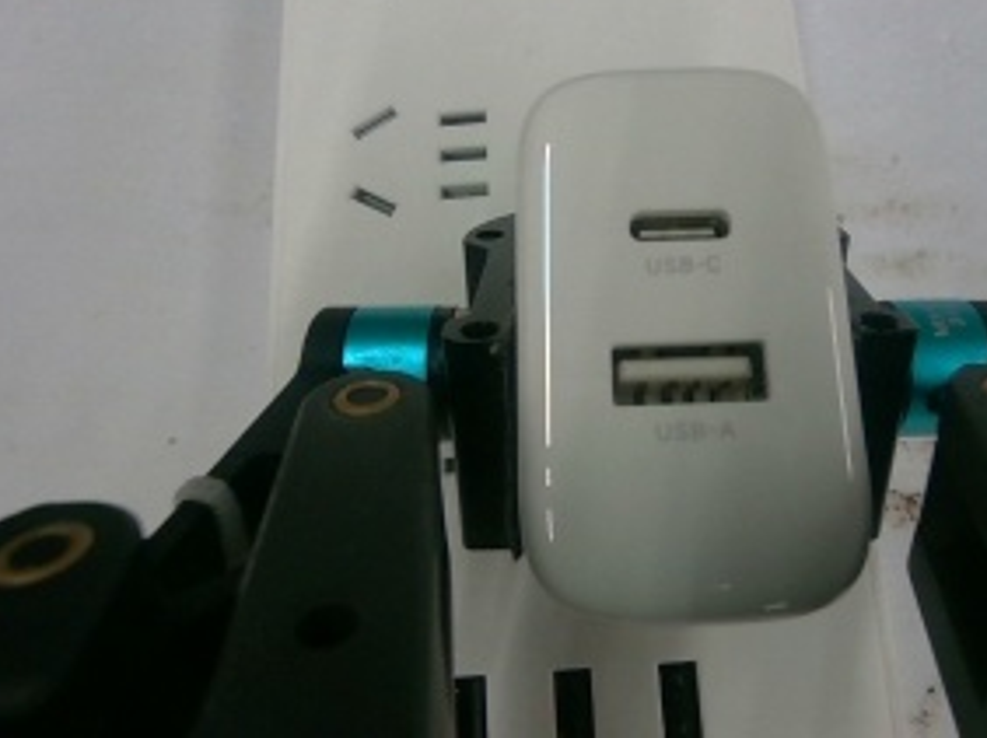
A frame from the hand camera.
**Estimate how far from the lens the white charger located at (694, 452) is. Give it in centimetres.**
7.5 centimetres

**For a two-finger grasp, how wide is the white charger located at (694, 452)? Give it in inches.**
1.3 inches

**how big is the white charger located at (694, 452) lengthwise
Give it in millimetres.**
58 millimetres

